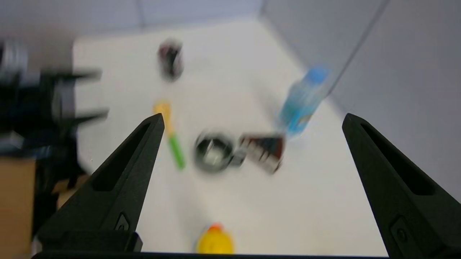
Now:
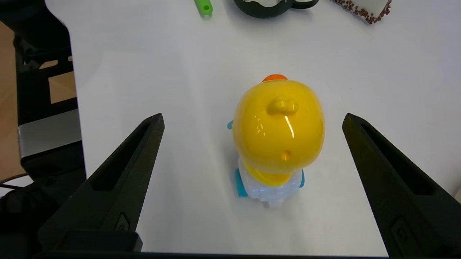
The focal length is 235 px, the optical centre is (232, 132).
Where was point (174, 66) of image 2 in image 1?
[158, 207]
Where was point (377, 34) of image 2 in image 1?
[278, 179]
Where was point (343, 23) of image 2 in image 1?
[259, 173]
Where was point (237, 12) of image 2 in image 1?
[197, 168]
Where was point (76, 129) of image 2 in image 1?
hidden
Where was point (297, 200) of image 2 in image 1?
out of view
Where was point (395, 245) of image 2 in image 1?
on the gripper
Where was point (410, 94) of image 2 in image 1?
[297, 217]
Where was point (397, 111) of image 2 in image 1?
[290, 230]
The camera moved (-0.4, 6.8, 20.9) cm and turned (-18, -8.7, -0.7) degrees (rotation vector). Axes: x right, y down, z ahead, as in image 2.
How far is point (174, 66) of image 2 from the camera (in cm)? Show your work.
In image 1: (158, 207)
Lens distortion: small
Corrected for the turn = (158, 207) rotated by (18, 8.7, 0.7) degrees = (198, 129)
Shift in y = 129 - 66 = 63 px
Pixels from centre = 129 - 132 = -3 px
Depth = (focal length * move down - pixels from centre * move ahead) / shift = (235 * 6.8 - (-3) * 20.9) / 63 = (1598 - (-62.7)) / 63 = 1660.7 / 63 = 26.4 cm
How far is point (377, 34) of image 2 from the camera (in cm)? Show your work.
In image 1: (278, 179)
Lens distortion: small
Corrected for the turn = (278, 179) rotated by (18, 8.7, 0.7) degrees = (316, 105)
Shift in y = 105 - 34 = 71 px
Pixels from centre = 105 - 132 = -27 px
Depth = (focal length * move down - pixels from centre * move ahead) / shift = (235 * 6.8 - (-27) * 20.9) / 71 = (1598 - (-564.3)) / 71 = 2162.3 / 71 = 30.5 cm
